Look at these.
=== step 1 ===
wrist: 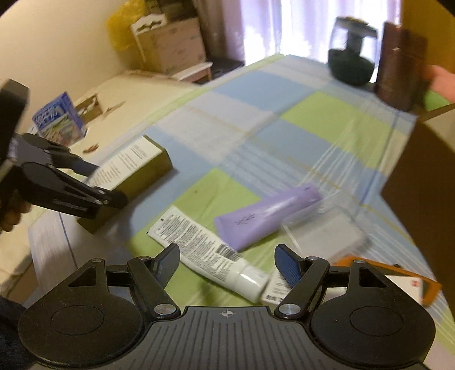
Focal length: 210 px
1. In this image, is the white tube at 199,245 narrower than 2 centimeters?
No.
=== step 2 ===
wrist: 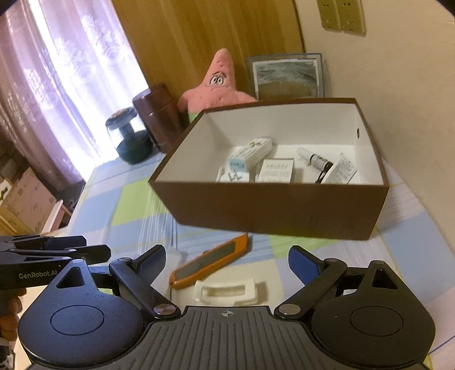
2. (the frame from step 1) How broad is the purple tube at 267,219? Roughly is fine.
3 centimeters.
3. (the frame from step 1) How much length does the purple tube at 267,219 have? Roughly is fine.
10 centimeters.
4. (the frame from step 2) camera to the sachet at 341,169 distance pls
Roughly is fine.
35 centimeters.
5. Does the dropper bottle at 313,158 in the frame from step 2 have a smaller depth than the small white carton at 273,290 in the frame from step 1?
No.
